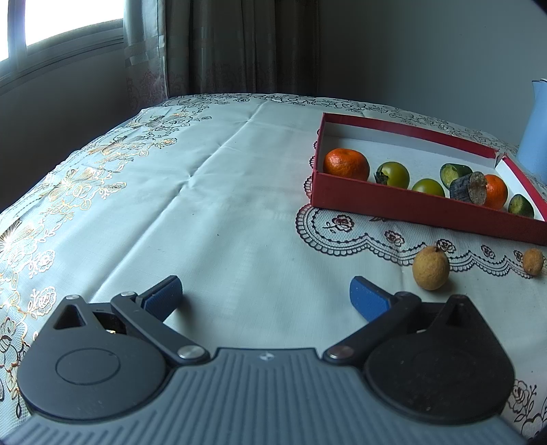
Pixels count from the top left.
Q1. 400mm: is the red box at pixel (424, 205) farther than that from the camera?
A1. No.

Q2. Figure out whether the point at (105, 65) or the point at (141, 309) is nearer the camera.
A2. The point at (141, 309).

Q3. depth check: the point at (386, 175) vs the point at (125, 94), which is farther
A3. The point at (125, 94).

Q4. The point at (100, 98) is further than the point at (188, 280) by how much? Roughly is fine.
A4. 443mm.

